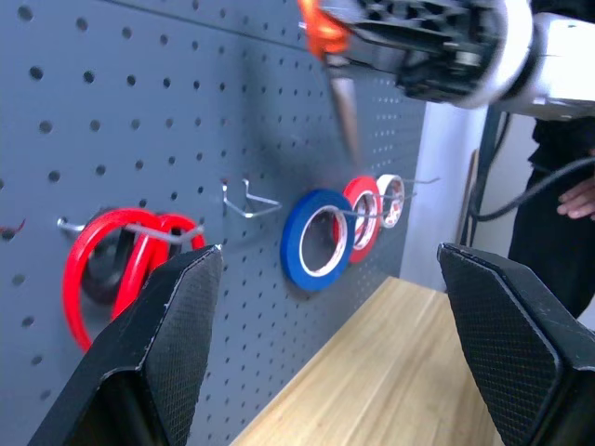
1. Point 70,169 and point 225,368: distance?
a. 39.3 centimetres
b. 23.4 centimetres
b.
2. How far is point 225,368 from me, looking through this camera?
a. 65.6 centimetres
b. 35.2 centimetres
b.
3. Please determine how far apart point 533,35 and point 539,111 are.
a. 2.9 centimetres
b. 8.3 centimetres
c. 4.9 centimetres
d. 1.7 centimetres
c.
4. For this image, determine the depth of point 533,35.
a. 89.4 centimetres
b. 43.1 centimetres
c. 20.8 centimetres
c.
